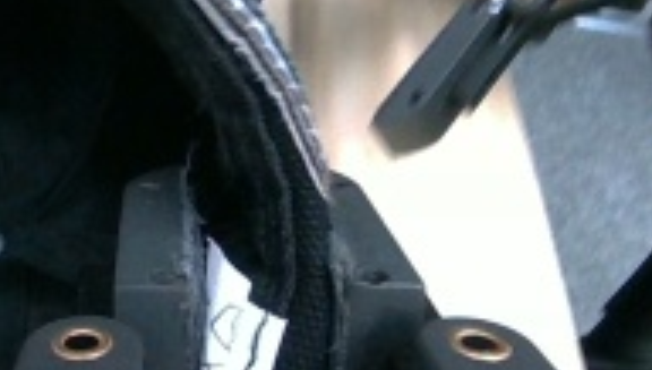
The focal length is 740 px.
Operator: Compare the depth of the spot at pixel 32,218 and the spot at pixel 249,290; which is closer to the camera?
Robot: The spot at pixel 249,290.
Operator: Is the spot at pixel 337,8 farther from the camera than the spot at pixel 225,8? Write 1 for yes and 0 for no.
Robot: 1
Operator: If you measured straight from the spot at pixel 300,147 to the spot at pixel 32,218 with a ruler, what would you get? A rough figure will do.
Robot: About 8 cm.
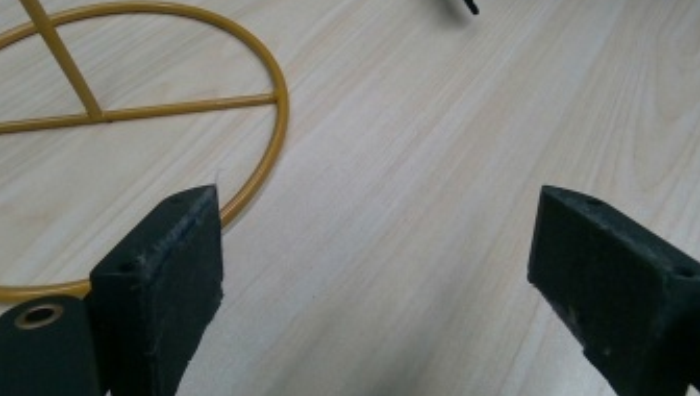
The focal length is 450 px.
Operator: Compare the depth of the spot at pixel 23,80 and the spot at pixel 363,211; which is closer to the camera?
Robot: The spot at pixel 363,211.
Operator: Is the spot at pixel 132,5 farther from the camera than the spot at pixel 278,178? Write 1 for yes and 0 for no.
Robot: 1
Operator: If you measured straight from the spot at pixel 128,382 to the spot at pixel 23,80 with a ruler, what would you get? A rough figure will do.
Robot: About 19 cm.
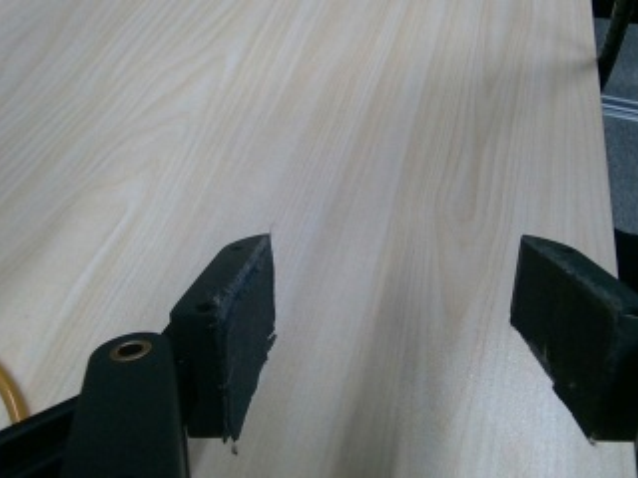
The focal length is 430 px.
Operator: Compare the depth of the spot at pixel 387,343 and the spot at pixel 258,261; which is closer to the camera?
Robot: The spot at pixel 258,261.
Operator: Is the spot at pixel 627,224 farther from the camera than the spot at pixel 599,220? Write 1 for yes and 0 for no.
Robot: 1
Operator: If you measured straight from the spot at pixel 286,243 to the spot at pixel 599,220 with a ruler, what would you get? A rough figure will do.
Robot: About 15 cm.
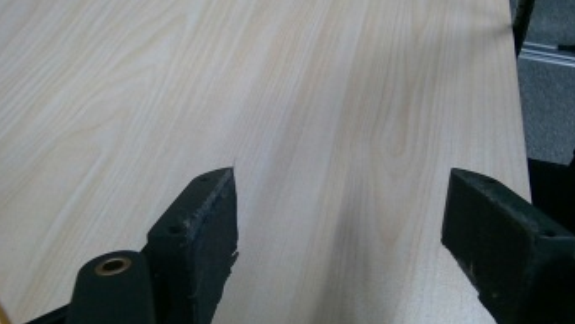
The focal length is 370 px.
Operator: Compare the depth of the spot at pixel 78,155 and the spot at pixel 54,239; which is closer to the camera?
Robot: The spot at pixel 54,239.
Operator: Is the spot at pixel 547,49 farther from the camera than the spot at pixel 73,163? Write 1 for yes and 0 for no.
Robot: 1
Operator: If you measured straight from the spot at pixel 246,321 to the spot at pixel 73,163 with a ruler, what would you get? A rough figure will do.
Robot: About 13 cm.
